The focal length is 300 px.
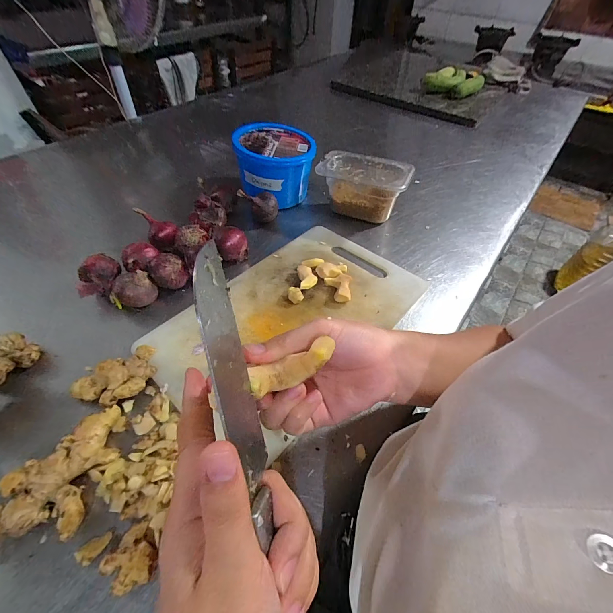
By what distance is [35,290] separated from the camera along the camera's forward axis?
1.552m

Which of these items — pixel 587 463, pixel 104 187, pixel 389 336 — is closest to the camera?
pixel 587 463

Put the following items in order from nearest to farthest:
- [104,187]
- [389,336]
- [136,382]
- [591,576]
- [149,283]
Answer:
[591,576], [389,336], [136,382], [149,283], [104,187]

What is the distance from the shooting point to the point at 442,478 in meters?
0.166

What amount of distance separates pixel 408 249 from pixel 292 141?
339mm

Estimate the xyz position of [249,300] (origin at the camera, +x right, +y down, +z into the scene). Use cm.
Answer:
(-9.1, -1.0, 47.1)

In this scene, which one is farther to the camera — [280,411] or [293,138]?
[293,138]

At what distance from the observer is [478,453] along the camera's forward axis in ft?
0.517

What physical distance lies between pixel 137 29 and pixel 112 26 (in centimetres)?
15.7

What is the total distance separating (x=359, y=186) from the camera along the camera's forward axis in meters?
0.568

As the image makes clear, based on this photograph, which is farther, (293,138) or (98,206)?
(98,206)

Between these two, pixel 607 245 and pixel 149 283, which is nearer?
pixel 149 283

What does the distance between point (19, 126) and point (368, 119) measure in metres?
1.300

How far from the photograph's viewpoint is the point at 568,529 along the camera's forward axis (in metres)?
0.113

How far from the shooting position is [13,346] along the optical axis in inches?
15.04

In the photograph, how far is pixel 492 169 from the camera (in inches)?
31.18

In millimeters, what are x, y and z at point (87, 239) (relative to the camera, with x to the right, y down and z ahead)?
(-1165, -354, 1576)

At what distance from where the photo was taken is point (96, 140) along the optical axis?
3.833 feet

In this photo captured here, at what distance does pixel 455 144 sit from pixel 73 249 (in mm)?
1832

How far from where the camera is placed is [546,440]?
0.138 m

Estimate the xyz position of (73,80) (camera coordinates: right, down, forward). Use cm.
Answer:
(-114.7, -111.5, 146.1)

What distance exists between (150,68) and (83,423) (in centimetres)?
175.9

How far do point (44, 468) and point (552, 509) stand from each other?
15.91 inches
